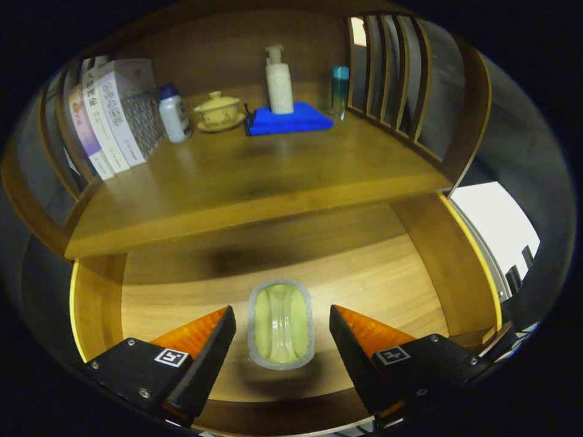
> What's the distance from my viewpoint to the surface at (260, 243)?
27.5 cm
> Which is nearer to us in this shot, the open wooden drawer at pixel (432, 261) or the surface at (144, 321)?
the surface at (144, 321)
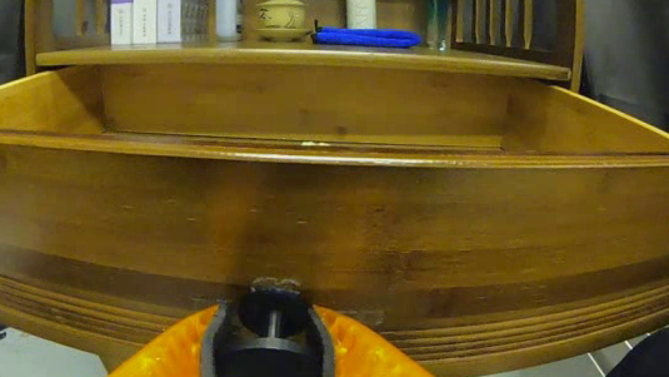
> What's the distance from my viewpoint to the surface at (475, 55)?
41.5 cm
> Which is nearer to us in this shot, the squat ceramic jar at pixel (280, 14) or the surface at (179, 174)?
the surface at (179, 174)
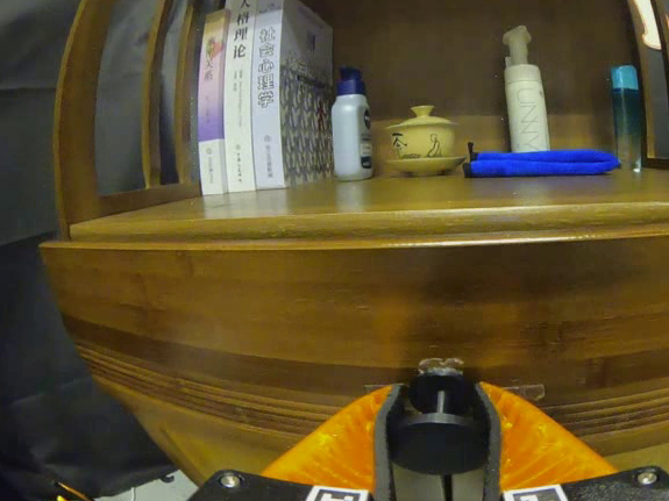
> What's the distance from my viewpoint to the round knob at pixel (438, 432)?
11.2 cm
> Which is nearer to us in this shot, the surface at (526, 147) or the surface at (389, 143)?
the surface at (526, 147)
